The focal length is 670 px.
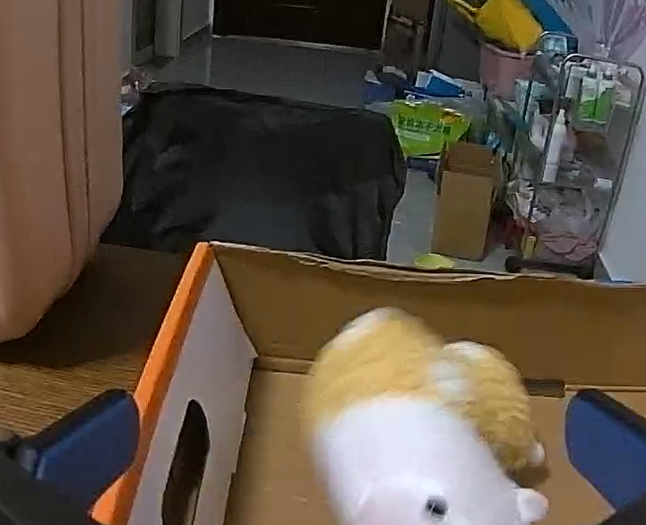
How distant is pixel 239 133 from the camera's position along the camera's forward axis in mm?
1101

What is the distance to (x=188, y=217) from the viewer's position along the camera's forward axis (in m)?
1.145

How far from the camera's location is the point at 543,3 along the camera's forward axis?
2.110 meters

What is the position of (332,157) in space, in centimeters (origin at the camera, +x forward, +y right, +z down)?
(106.9, 1.5, -16.9)

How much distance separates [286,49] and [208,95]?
342.0 centimetres

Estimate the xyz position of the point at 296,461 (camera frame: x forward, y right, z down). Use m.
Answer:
(0.283, -0.012, 0.087)

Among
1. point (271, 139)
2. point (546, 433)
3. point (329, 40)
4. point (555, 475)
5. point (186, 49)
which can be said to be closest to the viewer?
point (555, 475)

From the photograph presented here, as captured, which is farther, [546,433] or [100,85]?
[100,85]

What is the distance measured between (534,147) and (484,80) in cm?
71.2

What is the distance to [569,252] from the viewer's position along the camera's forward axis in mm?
1942

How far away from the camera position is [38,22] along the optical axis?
0.255 meters

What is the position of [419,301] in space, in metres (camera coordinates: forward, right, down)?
(0.313, 0.045, 0.018)

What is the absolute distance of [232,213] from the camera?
1133 millimetres

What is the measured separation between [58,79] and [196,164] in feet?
2.800

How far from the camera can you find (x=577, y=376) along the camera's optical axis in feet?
1.105

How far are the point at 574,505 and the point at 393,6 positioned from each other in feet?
13.906

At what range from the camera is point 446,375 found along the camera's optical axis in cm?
25.8

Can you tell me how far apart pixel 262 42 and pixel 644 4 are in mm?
3185

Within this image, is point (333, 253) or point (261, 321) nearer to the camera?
point (261, 321)

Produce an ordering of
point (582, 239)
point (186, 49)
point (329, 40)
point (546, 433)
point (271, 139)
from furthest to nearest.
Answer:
point (329, 40)
point (186, 49)
point (582, 239)
point (271, 139)
point (546, 433)

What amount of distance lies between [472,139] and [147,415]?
2355 mm

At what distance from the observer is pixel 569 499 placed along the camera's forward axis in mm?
272

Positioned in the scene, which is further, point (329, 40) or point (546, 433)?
point (329, 40)
